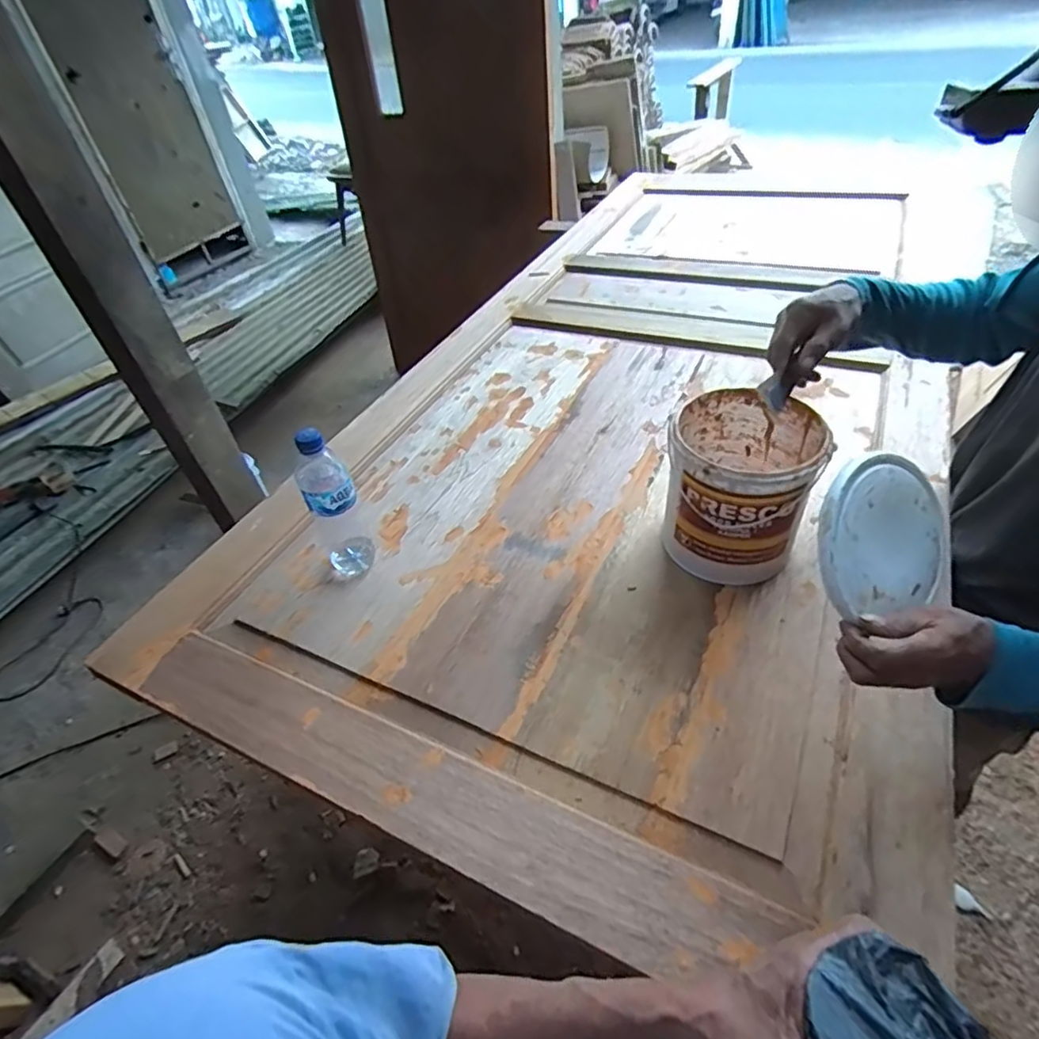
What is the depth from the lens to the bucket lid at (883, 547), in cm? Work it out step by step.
Edge pixels: (881, 452), (881, 617)
True span parallel to the image plane ≈ 15.9 cm
Span in the image = 617 - 452 = 165 px
Focal length ≈ 590 px
Depth = focal length × true span / span in the image = 590 × 15.9 / 165 = 56.9 cm
